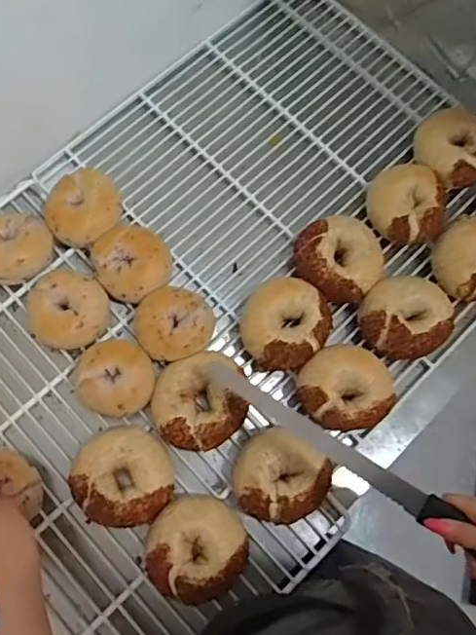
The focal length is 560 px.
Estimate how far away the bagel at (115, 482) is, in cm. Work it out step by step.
Opposite edges: (68, 477), (175, 477)
Actual size ≈ 12.6 cm
Size in pixels = 175 - 68 = 107 px
Distance from the camera = focal length · actual size / size in pixels = 560 · 12.6 / 107 = 65.9 cm
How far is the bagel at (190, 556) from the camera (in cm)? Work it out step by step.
Opposite edges: (196, 494), (196, 605)
Actual size ≈ 12.6 cm
Size in pixels = 605 - 494 = 111 px
Distance from the camera = focal length · actual size / size in pixels = 560 · 12.6 / 111 = 63.6 cm
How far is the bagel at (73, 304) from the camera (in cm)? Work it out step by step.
Opposite edges: (25, 308), (110, 308)
Actual size ≈ 10.8 cm
Size in pixels = 110 - 25 = 85 px
Distance from the camera = focal length · actual size / size in pixels = 560 · 10.8 / 85 = 71.2 cm
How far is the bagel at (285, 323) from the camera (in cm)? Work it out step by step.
Opposite edges: (285, 276), (285, 371)
Actual size ≈ 12.1 cm
Size in pixels = 371 - 276 = 95 px
Distance from the camera = focal length · actual size / size in pixels = 560 · 12.1 / 95 = 71.3 cm
